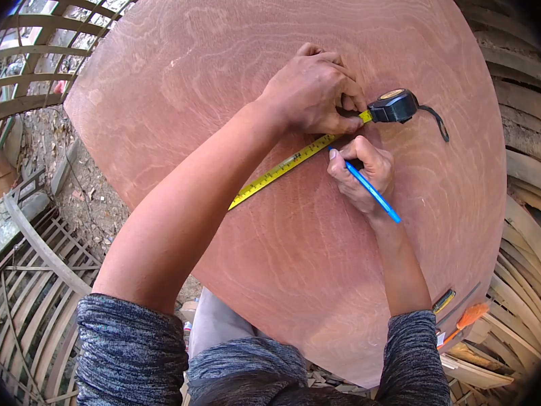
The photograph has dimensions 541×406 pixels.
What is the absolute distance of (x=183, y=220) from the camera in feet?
0.482

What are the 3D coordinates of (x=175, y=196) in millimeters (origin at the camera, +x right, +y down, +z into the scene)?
(-72, -5, 148)

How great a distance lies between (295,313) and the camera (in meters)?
0.437

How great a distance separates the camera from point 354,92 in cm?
20.9

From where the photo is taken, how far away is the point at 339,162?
24.8cm

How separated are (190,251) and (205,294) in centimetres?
51.1

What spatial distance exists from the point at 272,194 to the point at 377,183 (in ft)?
0.503

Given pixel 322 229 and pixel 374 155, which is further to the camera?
pixel 322 229

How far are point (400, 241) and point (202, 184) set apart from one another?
0.918ft

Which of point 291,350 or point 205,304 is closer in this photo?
point 291,350

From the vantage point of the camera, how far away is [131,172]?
29.5cm

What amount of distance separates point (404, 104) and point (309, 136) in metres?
0.139

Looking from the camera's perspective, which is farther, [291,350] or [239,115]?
[291,350]

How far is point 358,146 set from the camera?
0.714ft

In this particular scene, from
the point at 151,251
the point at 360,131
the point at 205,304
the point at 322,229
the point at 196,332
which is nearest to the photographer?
the point at 151,251

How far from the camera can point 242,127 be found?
194mm

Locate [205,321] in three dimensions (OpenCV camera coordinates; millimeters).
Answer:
(-179, 330, 490)

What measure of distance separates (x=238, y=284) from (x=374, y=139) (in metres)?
0.362

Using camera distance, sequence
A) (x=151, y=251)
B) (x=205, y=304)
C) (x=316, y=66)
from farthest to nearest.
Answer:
(x=205, y=304) > (x=316, y=66) > (x=151, y=251)

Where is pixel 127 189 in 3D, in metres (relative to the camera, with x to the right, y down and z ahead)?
(-0.255, -0.025, 0.307)

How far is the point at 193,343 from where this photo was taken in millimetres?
460

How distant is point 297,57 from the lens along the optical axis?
8.24 inches

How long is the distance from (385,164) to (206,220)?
201 millimetres
